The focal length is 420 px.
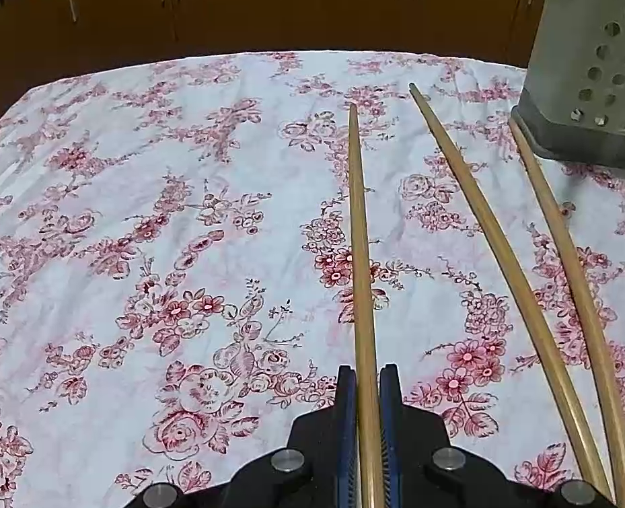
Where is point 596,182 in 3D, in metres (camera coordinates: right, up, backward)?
(0.161, 0.044, -0.196)

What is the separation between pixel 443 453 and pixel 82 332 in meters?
0.14

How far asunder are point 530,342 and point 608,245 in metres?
0.08

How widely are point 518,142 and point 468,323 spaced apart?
13.6cm

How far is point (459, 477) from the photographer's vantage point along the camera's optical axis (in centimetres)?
6.7

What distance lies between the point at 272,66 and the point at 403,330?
238 mm

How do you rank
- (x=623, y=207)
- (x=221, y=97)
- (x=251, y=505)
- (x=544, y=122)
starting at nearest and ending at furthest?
1. (x=251, y=505)
2. (x=623, y=207)
3. (x=544, y=122)
4. (x=221, y=97)

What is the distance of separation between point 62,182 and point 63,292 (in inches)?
3.54

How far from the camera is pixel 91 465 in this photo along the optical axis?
11.0 centimetres

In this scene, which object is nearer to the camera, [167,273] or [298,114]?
[167,273]

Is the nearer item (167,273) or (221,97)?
(167,273)

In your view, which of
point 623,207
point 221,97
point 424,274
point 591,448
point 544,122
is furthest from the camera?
point 221,97

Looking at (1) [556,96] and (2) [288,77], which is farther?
(2) [288,77]

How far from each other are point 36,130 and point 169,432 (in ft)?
0.89

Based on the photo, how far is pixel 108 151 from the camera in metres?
0.23

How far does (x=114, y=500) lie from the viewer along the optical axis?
0.336 feet

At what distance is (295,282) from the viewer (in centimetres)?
15.7

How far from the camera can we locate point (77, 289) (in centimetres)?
15.8

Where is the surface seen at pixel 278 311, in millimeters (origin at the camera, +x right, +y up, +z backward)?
(-12, -20, -148)

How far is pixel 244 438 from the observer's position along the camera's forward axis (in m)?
0.12

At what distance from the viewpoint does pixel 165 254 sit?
0.555 ft

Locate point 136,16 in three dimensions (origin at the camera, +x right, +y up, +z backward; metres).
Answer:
(-0.630, 0.814, -1.174)

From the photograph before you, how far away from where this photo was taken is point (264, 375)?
131mm
